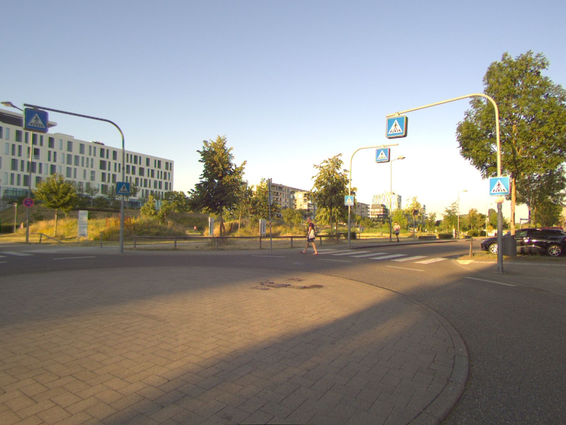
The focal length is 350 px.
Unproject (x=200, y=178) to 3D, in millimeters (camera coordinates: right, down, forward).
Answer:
(-5150, -2037, 21511)

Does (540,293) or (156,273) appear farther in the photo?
(156,273)

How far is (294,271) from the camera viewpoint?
9797 millimetres

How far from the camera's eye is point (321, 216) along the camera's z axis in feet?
126

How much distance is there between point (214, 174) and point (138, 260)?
9805 millimetres

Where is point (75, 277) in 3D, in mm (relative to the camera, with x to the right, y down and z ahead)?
(-5171, 1548, 8471)

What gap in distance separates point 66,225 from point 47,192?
21.6ft

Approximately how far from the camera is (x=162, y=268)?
1008 cm

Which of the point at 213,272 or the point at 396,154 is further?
the point at 396,154

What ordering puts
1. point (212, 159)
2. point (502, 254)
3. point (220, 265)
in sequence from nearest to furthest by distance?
point (220, 265) → point (502, 254) → point (212, 159)

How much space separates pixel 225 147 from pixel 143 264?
12573mm

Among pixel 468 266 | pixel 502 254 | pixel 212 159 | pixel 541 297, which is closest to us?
pixel 541 297

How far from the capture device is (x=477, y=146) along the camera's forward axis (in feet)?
54.4

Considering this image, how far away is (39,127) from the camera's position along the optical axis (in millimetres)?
13976

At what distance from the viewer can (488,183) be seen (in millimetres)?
12444

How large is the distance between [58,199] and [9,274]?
21.9m

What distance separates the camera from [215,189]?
2212cm

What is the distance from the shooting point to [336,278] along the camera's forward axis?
891cm

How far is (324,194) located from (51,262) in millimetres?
19736

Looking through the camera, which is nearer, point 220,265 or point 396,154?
point 220,265

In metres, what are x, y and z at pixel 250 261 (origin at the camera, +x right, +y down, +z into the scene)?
(-1.16, 1.65, 12.19)

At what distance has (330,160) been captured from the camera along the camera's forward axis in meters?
27.0

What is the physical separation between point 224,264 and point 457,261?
9.68m
